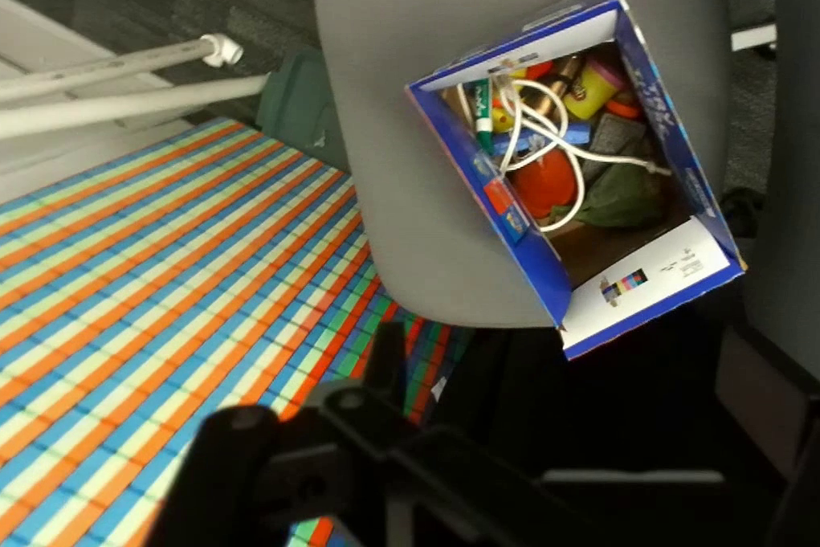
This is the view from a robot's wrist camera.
What would you say the width of the box is? Use a full sentence.
Answer:
To fit around the box, the fingers should spread 6.4 inches.
distance from camera to the box? Use a full sentence.
Answer:
Relative to the camera, the box sits at a depth of 20.2 inches.
What's the physical length of the box? Use a full sentence.
Answer:
The overall length of the box works out to 10.3 inches.
